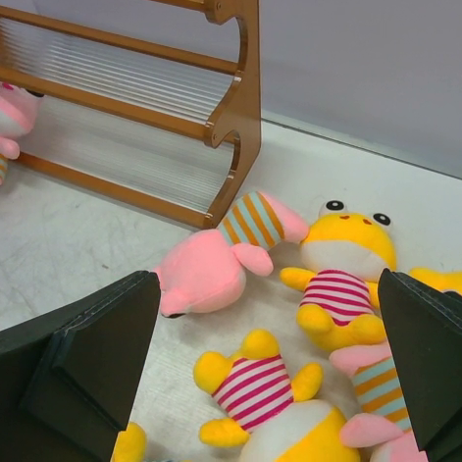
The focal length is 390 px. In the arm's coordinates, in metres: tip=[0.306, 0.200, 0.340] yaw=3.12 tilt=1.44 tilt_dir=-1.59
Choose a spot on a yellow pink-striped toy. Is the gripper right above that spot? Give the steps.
Yellow pink-striped toy: pixel (276, 420)
Going straight down, the gripper lands at: (272, 396)
Error right in the picture ≈ 0.003 m
Error up in the picture ≈ -0.022 m
Picture right, in the arm's axes = (cos(yaw), sin(yaw)) = (cos(3.12), sin(3.12)) = (-1.000, 0.022)
Picture up, in the arm's axes = (-sin(yaw), cos(yaw)) = (-0.022, -1.000)
Move = error right × picture right + error up × picture up = 0.003 × (-1.000, 0.022) + (-0.022) × (-0.022, -1.000) = (-0.003, 0.022) m
Target = tip + move = (0.306, 0.200) + (-0.003, 0.022) = (0.303, 0.222) m
Distance to move = √((-0.003)² + 0.022²) = 0.022 m
Lined up (within 0.02 m)? 0.022 ≥ 0.02, so no
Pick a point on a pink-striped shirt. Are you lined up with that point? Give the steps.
Pink-striped shirt: pixel (254, 393)
Going straight down, the gripper lands at: (272, 396)
Error right in the picture ≈ -0.018 m
Error up in the picture ≈ 0.002 m
Picture right, in the arm's axes = (cos(yaw), sin(yaw)) = (cos(3.12), sin(3.12)) = (-1.000, 0.022)
Picture up, in the arm's axes = (-sin(yaw), cos(yaw)) = (-0.022, -1.000)
Move = error right × picture right + error up × picture up = -0.018 × (-1.000, 0.022) + 0.002 × (-0.022, -1.000) = (0.018, -0.002) m
Target = tip + move = (0.306, 0.200) + (0.018, -0.002) = (0.324, 0.198) m
Distance to move = √(0.018² + (-0.002)²) = 0.018 m
Lined up (within 0.02 m)? 0.018 < 0.02, so yes
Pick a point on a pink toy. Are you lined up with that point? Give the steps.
Pink toy: pixel (202, 275)
Going straight down, the gripper lands at: (272, 396)
Error right in the picture ≈ -0.078 m
Error up in the picture ≈ 0.123 m
Picture right, in the arm's axes = (cos(yaw), sin(yaw)) = (cos(3.12), sin(3.12)) = (-1.000, 0.022)
Picture up, in the arm's axes = (-sin(yaw), cos(yaw)) = (-0.022, -1.000)
Move = error right × picture right + error up × picture up = -0.078 × (-1.000, 0.022) + 0.123 × (-0.022, -1.000) = (0.075, -0.125) m
Target = tip + move = (0.306, 0.200) + (0.075, -0.125) = (0.381, 0.075) m
Distance to move = √(0.075² + (-0.125)²) = 0.146 m
Lined up (within 0.02 m)? 0.146 ≥ 0.02, so no
